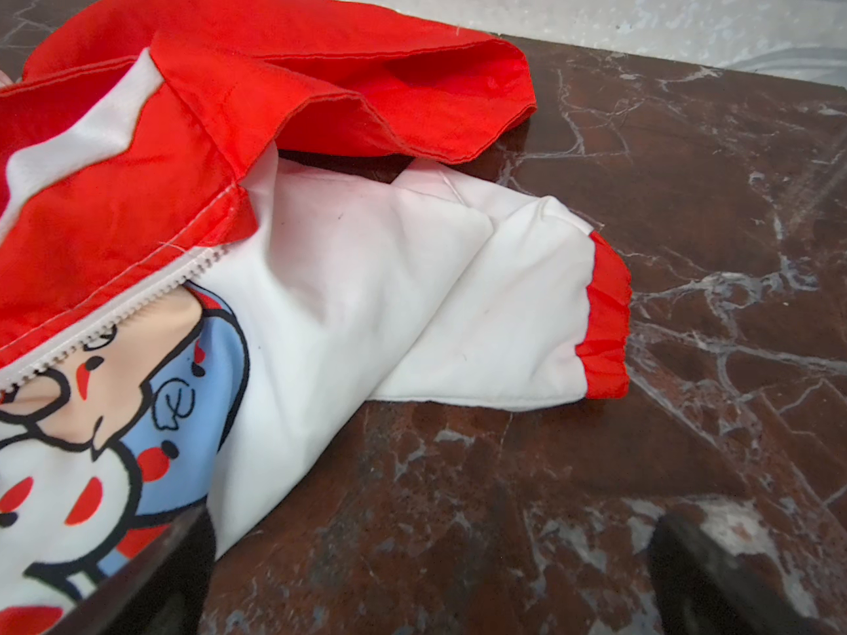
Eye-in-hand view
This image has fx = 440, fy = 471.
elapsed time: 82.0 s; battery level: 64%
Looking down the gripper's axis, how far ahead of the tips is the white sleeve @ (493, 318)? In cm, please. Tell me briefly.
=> Close to 7.8 cm.
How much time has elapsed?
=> The elapsed time is 82.0 s.
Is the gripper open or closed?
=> The gripper is open, with its two dark fingers spread well apart.
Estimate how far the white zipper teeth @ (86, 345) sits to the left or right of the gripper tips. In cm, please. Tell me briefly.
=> Should be 11.3 cm to the left.
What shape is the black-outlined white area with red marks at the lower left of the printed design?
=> Rounded, with curved edges
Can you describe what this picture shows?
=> A red and white zippered garment with a cartoon print lies on a dark reddish-brown, marble-patterned surface, with blurry dark gripper fingers at the bottom edge.
